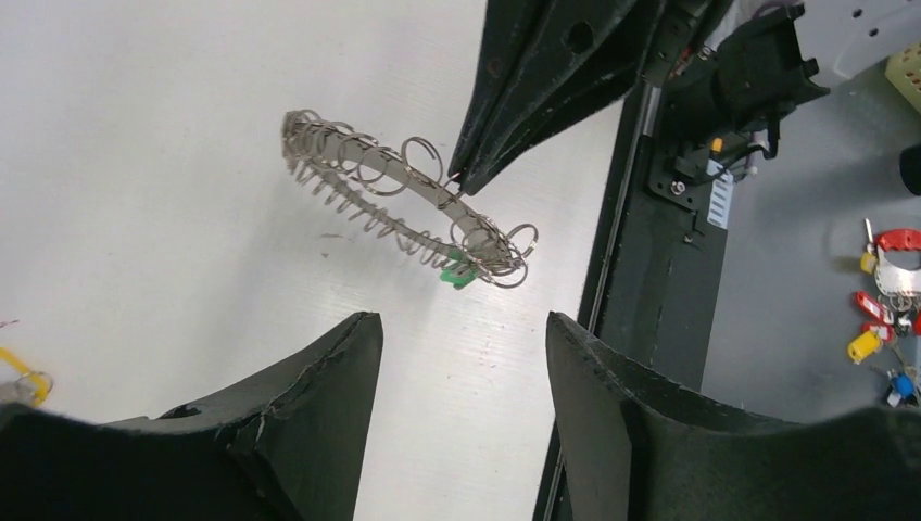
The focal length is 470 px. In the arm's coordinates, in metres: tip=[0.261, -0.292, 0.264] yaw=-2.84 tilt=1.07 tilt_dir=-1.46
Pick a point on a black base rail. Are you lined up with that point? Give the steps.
Black base rail: at (652, 217)
Going straight down, the gripper lands at: (368, 334)
Error right in the image ~ 0.284 m
Error up in the image ~ 0.121 m
Image right, in the arm's axes = (cos(yaw), sin(yaw)) = (cos(-2.84), sin(-2.84)) = (-0.955, -0.297)
Image up, in the arm's axes = (-sin(yaw), cos(yaw)) = (0.297, -0.955)
Move = error right * image right + error up * image up = 0.284 * (-0.955, -0.297) + 0.121 * (0.297, -0.955) = (-0.235, -0.200) m
New position = tip + move = (0.261, -0.292) + (-0.235, -0.200) = (0.026, -0.492) m
Distance to move = sqrt((-0.235)**2 + (-0.200)**2) = 0.309 m
Lined up (within 0.02 m)? 0.309 >= 0.02, so no
